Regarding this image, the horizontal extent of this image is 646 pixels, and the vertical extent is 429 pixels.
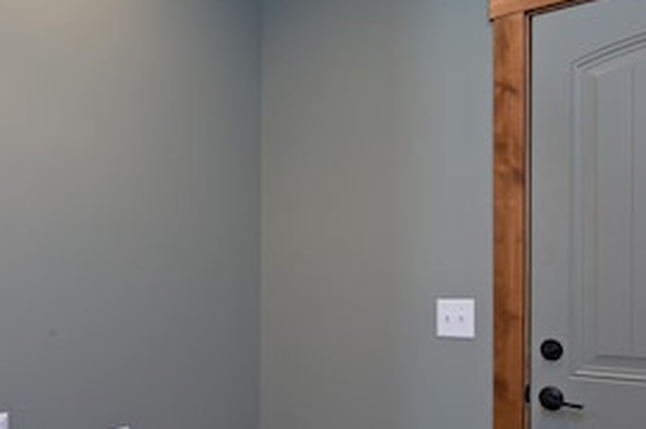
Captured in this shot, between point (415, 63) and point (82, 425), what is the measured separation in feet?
5.13

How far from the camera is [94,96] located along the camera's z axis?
2059 millimetres

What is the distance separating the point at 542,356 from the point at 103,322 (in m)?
1.31

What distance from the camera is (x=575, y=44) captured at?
207 centimetres

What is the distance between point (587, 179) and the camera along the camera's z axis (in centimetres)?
202

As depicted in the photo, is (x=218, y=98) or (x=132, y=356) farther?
(x=218, y=98)

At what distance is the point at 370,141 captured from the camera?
2.43 metres

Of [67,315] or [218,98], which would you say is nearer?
[67,315]

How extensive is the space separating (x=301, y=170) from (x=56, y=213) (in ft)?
3.17

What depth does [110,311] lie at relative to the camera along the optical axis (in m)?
2.05

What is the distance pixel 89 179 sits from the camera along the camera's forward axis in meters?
2.02

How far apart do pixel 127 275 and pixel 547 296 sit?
1266mm

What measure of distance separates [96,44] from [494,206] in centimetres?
130

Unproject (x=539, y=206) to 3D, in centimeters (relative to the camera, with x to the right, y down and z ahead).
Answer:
(62, -1, 208)

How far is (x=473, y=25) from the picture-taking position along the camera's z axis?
2.26 meters

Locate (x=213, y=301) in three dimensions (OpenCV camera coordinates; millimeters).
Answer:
(-401, 318, 2423)

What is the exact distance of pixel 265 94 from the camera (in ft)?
8.87

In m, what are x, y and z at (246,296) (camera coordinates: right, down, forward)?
(-0.30, 0.32, 2.58)

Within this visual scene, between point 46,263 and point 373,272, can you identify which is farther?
point 373,272

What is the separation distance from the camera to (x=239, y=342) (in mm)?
2533

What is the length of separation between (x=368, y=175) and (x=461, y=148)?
0.34 meters
